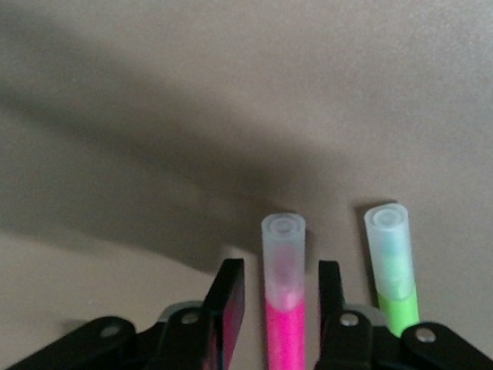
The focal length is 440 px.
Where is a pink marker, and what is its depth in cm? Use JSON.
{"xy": [285, 315], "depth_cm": 16.4}
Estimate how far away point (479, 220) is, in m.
0.164
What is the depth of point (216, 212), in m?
0.157
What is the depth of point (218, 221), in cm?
15.9
